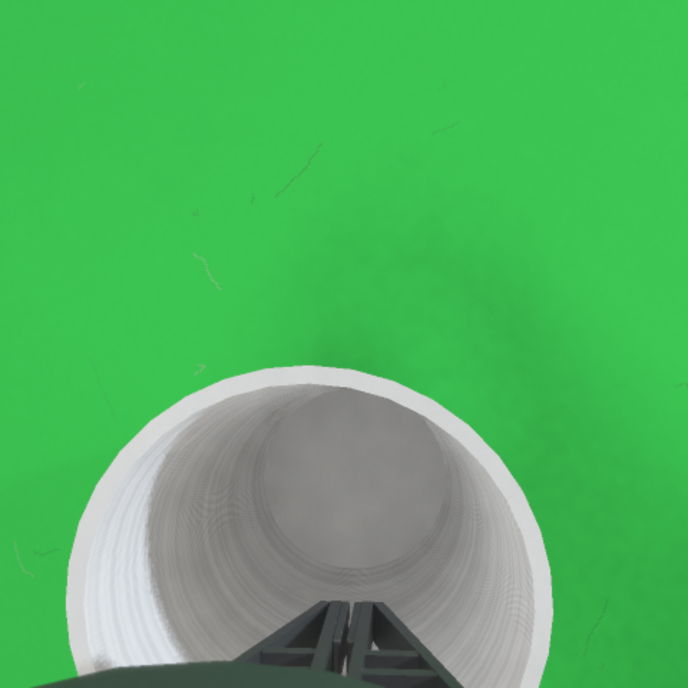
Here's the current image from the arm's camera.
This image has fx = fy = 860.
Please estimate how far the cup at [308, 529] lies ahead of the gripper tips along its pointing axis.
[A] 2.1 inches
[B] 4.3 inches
B
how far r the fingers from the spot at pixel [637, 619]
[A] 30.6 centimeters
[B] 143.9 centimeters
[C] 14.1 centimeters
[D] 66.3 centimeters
C
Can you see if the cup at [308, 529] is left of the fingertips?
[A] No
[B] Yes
B
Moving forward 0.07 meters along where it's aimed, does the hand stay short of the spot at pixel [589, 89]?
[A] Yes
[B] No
A
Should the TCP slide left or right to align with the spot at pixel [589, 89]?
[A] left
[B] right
B
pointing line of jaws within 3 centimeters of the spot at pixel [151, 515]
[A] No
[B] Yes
A
